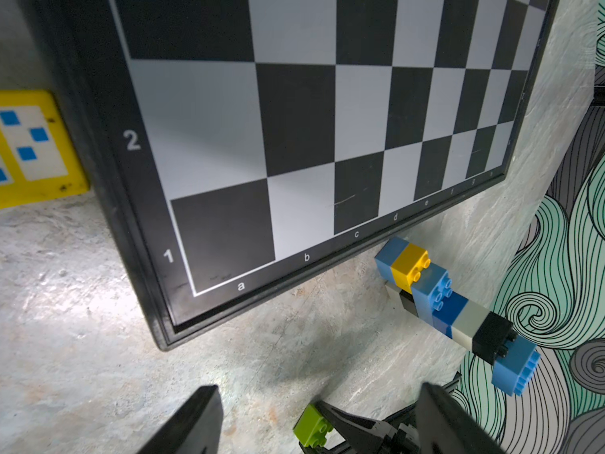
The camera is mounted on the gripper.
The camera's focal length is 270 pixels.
What's the lime-green lego brick at [311, 429]'s width? Give it in cm.
3.4 cm.
how far away is the chequered board at [319, 111] from the camera in this shot
Give it in cm.
12.3 cm.
What distance separates the lime-green lego brick at [311, 429] from the camera? Give it in cm.
27.3 cm.
